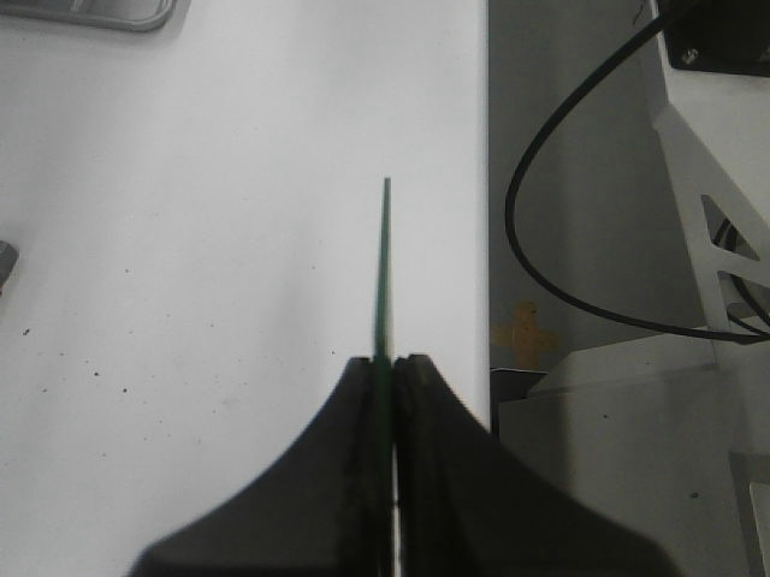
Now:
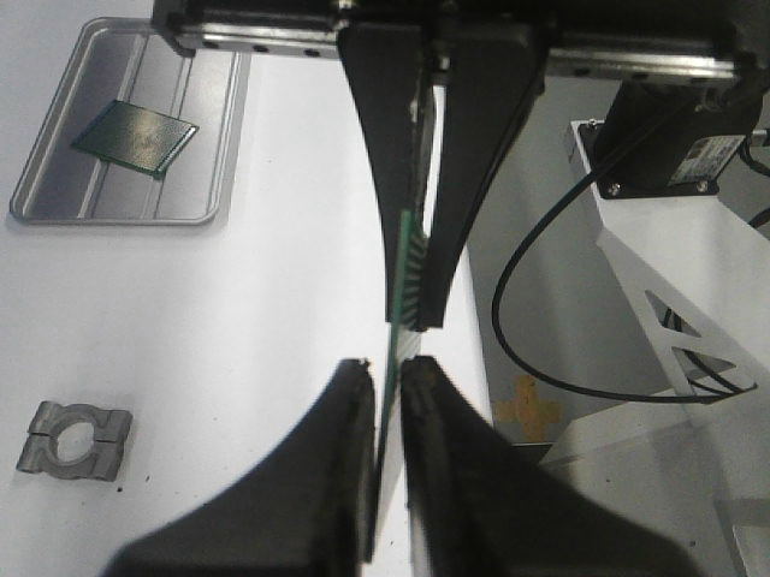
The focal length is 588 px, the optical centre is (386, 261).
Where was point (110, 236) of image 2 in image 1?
[27, 31]
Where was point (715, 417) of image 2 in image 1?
[750, 361]
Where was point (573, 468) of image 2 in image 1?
[566, 398]
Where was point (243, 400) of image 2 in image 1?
[167, 253]
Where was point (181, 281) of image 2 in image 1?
[109, 97]
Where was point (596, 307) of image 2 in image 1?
[616, 239]
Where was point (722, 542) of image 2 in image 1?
[732, 500]
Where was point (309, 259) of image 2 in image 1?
[280, 91]
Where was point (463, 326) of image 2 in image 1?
[468, 199]
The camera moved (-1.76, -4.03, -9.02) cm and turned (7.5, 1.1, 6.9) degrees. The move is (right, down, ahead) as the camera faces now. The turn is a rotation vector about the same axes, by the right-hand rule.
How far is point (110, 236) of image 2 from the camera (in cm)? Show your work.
In image 1: (27, 31)
Lens distortion: small
Without the rotation = (27, 31) rotated by (-7.5, -1.1, -6.9) degrees = (5, 157)
Disparity in x = 5 - 110 = -105 px
Pixels from centre = 5 - 386 = -381 px
Depth = (focal length * move right - pixels from centre * move ahead) / disparity = (588 * (-1.76) - (-381) * (-9.02)) / (-105) = (-1034.88 - 3436.62) / (-105) = -4471.5 / (-105) = 42.6 cm
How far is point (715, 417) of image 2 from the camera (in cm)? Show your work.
In image 1: (750, 361)
Lens distortion: small
Without the rotation = (750, 361) rotated by (-7.5, -1.1, -6.9) degrees = (758, 395)
Disparity in x = 758 - 715 = 43 px
Pixels from centre = 758 - 386 = 372 px
Depth = (focal length * move right - pixels from centre * move ahead) / disparity = (588 * (-1.76) - 372 * (-9.02)) / 43 = (-1034.88 - (-3355.44)) / 43 = 2320.56 / 43 = 54.0 cm
